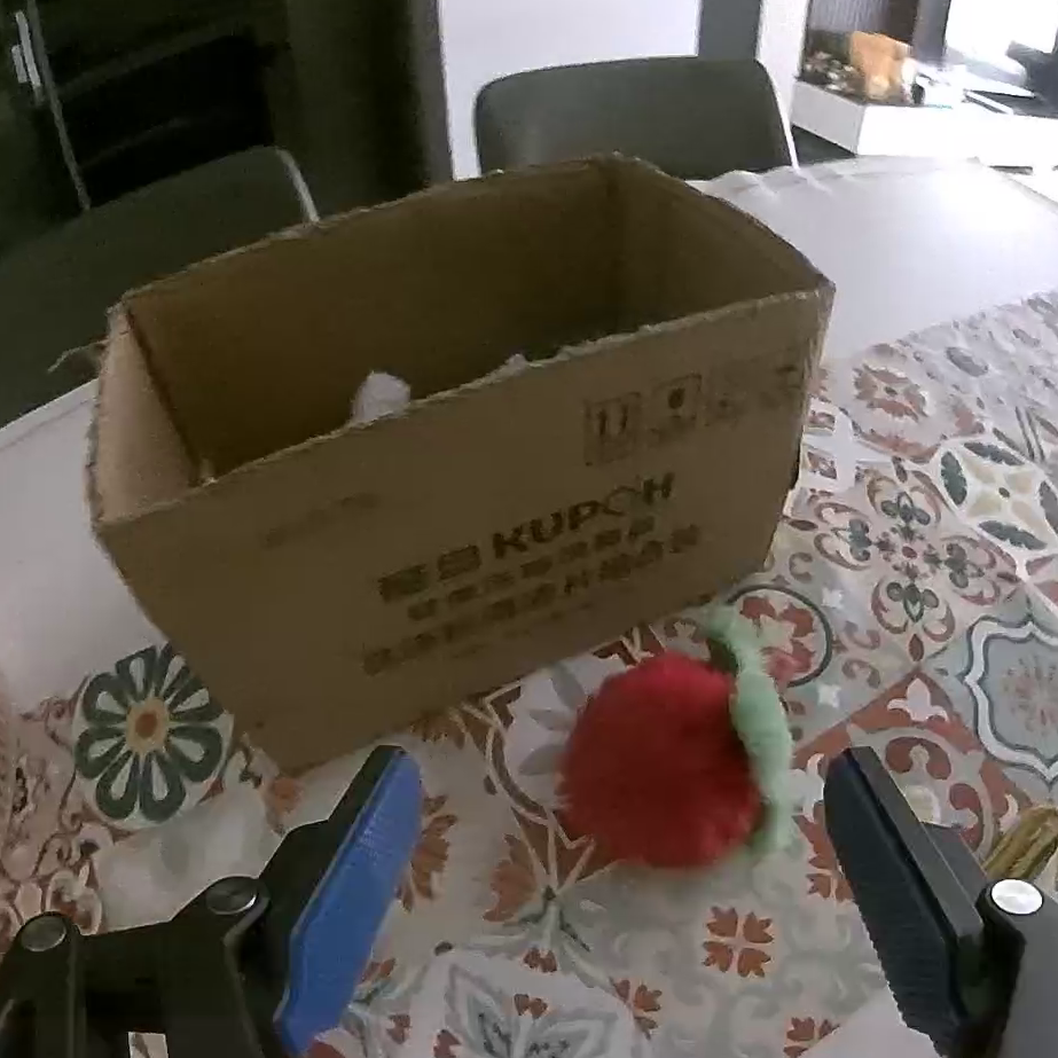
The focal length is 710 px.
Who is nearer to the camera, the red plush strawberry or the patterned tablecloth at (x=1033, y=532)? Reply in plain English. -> When the red plush strawberry and the patterned tablecloth are compared by distance to the camera, the closer is the red plush strawberry.
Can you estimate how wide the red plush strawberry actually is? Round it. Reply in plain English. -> A gripper closing on the red plush strawberry needs an opening of about 8 centimetres.
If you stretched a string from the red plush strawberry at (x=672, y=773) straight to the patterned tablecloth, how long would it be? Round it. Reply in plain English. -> As the crow flies, the red plush strawberry to the patterned tablecloth is 27 centimetres.
